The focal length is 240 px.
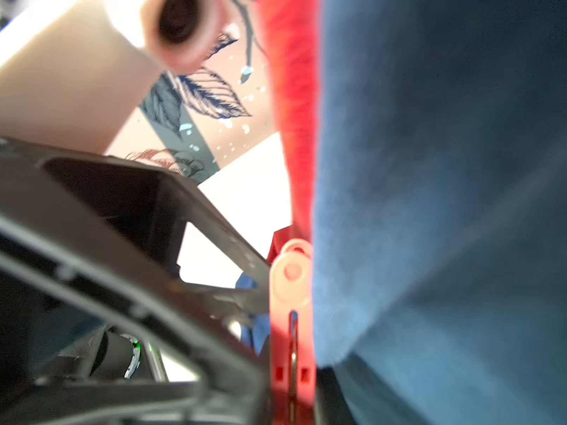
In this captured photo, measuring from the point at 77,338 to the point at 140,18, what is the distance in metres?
0.098

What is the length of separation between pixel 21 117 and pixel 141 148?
0.529 meters

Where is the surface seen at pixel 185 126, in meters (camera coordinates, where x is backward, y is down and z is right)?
(-0.561, -0.187, -0.228)

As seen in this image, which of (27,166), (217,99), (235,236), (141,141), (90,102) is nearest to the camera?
(27,166)

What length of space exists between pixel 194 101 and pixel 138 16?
0.530 metres

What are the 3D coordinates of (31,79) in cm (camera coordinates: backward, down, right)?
(-6.7, -3.4, -6.9)

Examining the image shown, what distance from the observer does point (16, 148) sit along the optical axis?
0.064 metres

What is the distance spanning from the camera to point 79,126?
0.084 meters

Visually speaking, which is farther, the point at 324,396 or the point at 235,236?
the point at 235,236

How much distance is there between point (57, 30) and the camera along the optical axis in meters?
0.065

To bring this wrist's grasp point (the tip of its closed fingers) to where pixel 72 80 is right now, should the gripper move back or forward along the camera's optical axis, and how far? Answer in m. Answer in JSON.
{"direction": "back", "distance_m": 0.021}

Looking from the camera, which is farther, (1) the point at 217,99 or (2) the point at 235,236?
(1) the point at 217,99

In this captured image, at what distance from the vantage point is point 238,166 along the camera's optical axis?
0.594 metres

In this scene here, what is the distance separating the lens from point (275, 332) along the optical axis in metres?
0.075

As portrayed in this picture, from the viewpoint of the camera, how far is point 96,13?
0.069 meters

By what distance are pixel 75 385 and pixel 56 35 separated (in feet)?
0.290

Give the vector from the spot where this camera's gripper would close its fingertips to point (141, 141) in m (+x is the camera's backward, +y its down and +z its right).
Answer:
(-0.428, -0.193, -0.310)

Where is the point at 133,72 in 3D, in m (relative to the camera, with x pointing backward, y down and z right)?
(-0.086, -0.047, -0.054)

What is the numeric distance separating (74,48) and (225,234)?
7.8 centimetres

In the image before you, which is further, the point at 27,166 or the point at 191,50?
the point at 191,50

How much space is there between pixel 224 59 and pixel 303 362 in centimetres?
60.5

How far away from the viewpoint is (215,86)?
0.555m

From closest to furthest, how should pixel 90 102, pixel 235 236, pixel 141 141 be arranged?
pixel 90 102 < pixel 235 236 < pixel 141 141

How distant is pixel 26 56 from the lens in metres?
0.064

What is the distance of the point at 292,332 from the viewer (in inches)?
2.95

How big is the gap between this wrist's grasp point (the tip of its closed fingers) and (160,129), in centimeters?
56.1
